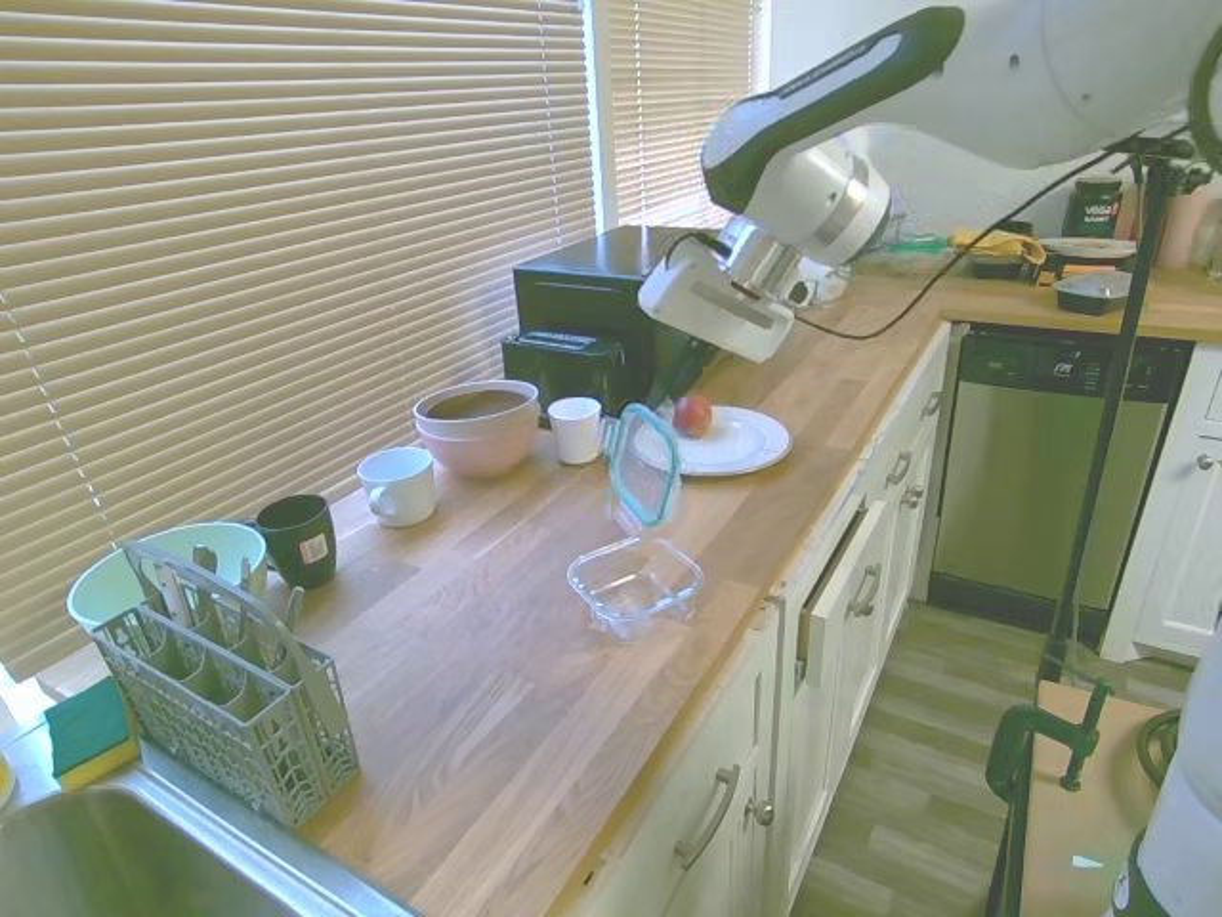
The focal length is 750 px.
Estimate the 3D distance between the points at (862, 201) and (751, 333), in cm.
21.4
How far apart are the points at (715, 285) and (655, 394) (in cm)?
14.6
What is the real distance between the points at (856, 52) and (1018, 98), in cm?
12.4
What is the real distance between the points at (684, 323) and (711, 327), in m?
0.038
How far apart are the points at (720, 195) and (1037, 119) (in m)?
0.250
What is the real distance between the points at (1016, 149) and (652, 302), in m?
0.346
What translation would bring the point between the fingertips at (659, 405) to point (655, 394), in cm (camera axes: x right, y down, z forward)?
-0.5, -1.3, -0.6
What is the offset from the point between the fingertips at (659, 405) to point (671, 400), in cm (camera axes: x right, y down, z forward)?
1.2, -0.6, -1.2
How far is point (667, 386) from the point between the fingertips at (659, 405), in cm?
3.0
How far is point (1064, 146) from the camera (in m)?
0.476
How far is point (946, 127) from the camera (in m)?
0.506
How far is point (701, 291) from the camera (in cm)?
77.0
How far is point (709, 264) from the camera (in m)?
0.752
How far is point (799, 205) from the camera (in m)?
0.644
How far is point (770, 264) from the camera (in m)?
0.758
